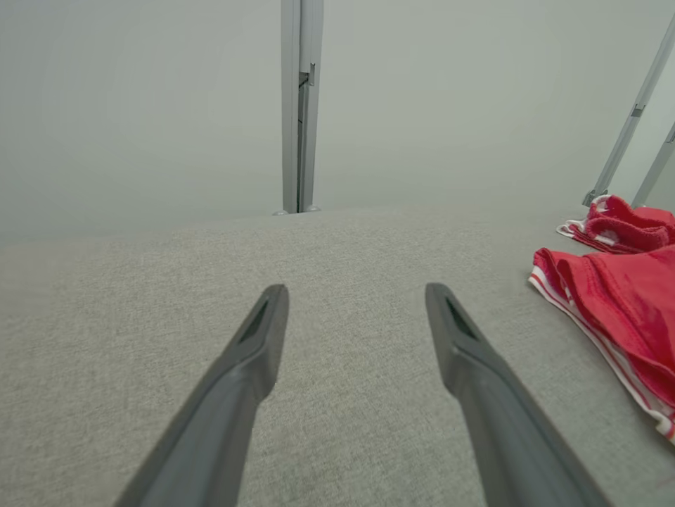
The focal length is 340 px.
[request] From this vantage point, how far off is the point at x=383, y=243?
[reply] Seen from the camera, the point at x=383, y=243 lies at a depth of 338 mm.
[request] Determine whether the point at x=529, y=239 or the point at x=43, y=74 is closer to the camera.
[reply] For the point at x=529, y=239 versus the point at x=43, y=74, closer to the camera is the point at x=529, y=239.
[request] how far apart the point at x=59, y=380 and the point at x=305, y=472
[reply] Measured point to point, the point at x=59, y=380 and the point at x=305, y=472 are 141 mm apart.
[request] Check: the point at x=59, y=380 nearer than 500 mm to camera?
[reply] Yep
[request] How far does the point at x=305, y=472 lie from the point of view of this shot?
[reply] The estimated depth of the point at x=305, y=472 from the camera is 150 mm.
[request] Range to the point at x=305, y=412?
[reply] Relative to the camera, the point at x=305, y=412 sits at a depth of 175 mm.
[request] what depth is the point at x=70, y=296 at
[reply] Relative to the camera, the point at x=70, y=296 sits at a depth of 249 mm.
